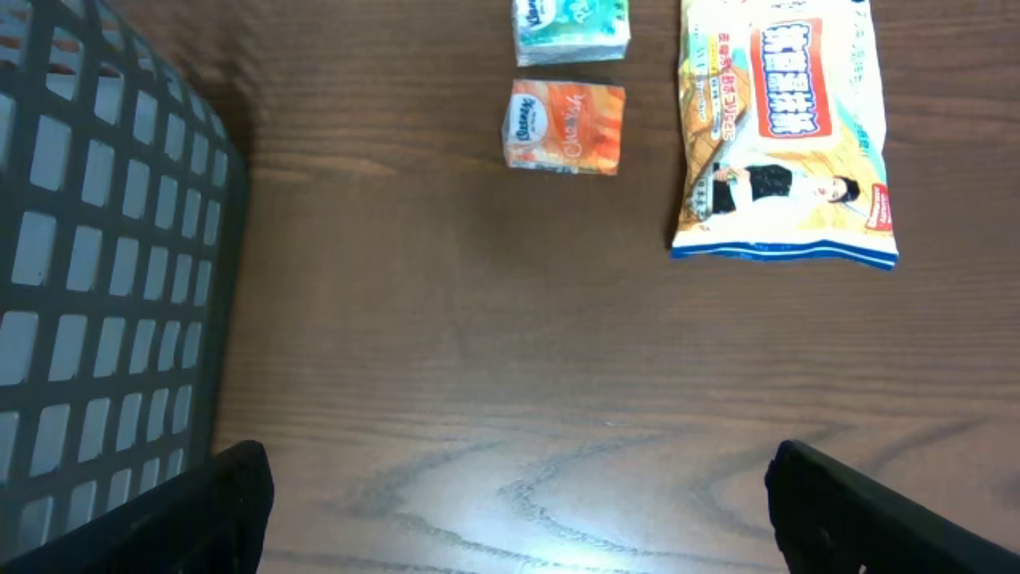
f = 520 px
Which side of the red label at column 794, row 118 would you tap to send it away from the middle of the picture, right or left?
left

In a horizontally flipped copy of this photo, which side of the red label at column 794, row 118 would the small orange packet at column 564, row 114 be on: left or right?
right

Plotting raw top-origin pixel (x, y) centers on a standard y-up chart, which point sits nearer the chart's top, the red label at column 794, row 118 or the small teal-green packet at column 568, row 31?
the red label

If this image were a map with north pointing up, which of the small teal-green packet at column 568, row 31 or the red label at column 794, row 118 would lie further north?
the small teal-green packet

